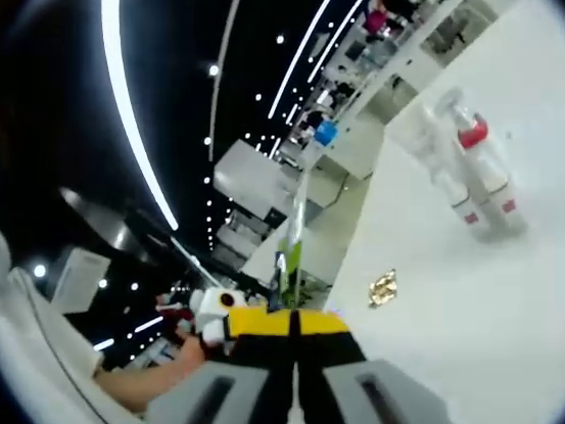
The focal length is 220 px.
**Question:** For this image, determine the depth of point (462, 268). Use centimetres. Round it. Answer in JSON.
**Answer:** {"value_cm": 19}

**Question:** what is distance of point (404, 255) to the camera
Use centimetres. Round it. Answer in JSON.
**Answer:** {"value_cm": 33}

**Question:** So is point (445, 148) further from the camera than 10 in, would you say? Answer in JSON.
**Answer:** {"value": false}

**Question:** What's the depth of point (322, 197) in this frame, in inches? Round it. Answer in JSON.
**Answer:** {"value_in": 145}

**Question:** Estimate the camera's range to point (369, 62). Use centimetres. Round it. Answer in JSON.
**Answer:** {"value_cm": 387}

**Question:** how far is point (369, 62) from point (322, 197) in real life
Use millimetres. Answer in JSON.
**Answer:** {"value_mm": 3584}

